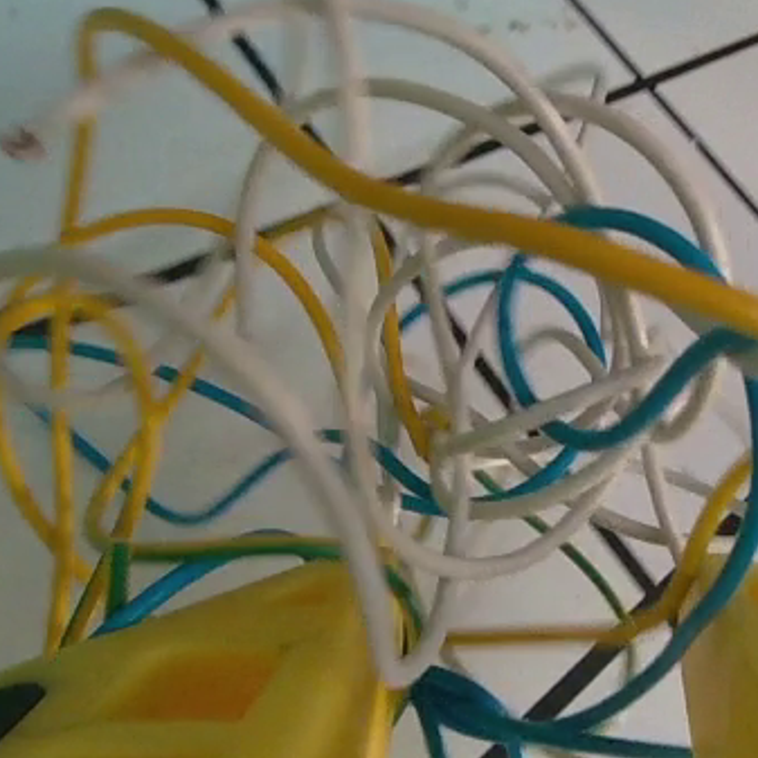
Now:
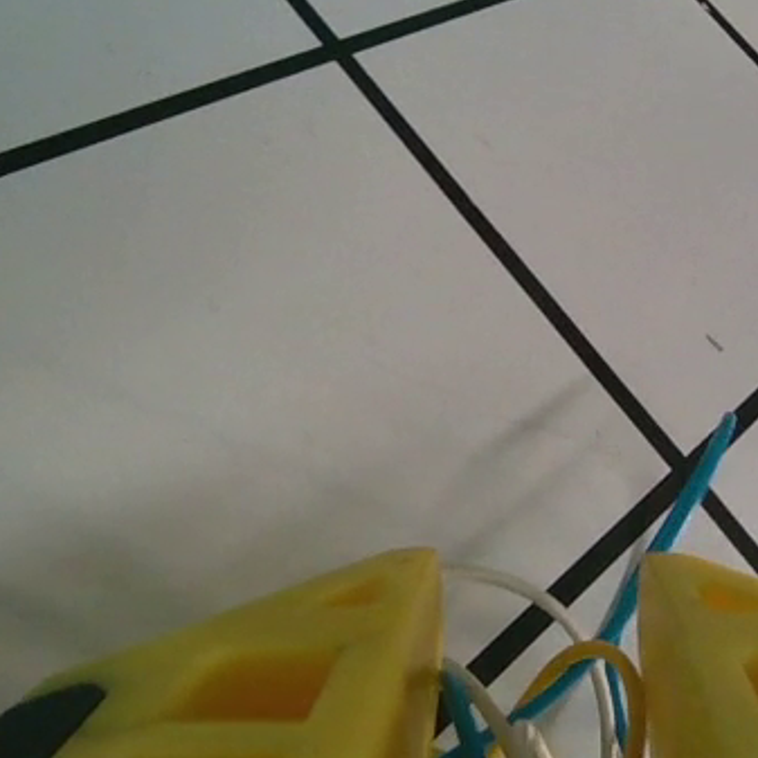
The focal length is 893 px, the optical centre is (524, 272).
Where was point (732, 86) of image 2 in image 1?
[715, 221]
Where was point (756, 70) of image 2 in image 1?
[739, 204]
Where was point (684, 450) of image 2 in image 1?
[656, 577]
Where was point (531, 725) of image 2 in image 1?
out of view
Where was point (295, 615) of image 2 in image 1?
on the gripper
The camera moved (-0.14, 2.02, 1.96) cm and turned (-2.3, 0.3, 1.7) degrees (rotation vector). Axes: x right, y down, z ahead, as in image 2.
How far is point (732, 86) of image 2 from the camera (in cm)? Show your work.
In image 1: (715, 221)
Lens distortion: small
Corrected for the turn = (715, 221) rotated by (2.3, -0.3, -1.7) degrees = (709, 179)
Shift in y = 179 - 86 = 93 px
Pixels from centre = 179 - 272 = -93 px
Depth = (focal length * move down - pixels from centre * move ahead) / shift = (893 * 2.02 - (-93) * 1.96) / 93 = (1803.86 - (-182.28)) / 93 = 1986.14 / 93 = 21.4 cm
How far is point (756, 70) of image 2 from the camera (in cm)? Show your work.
In image 1: (739, 204)
Lens distortion: small
Corrected for the turn = (739, 204) rotated by (2.3, -0.3, -1.7) degrees = (732, 162)
Shift in y = 162 - 70 = 92 px
Pixels from centre = 162 - 272 = -110 px
Depth = (focal length * move down - pixels from centre * move ahead) / shift = (893 * 2.02 - (-110) * 1.96) / 92 = (1803.86 - (-215.6)) / 92 = 2019.46 / 92 = 22.0 cm
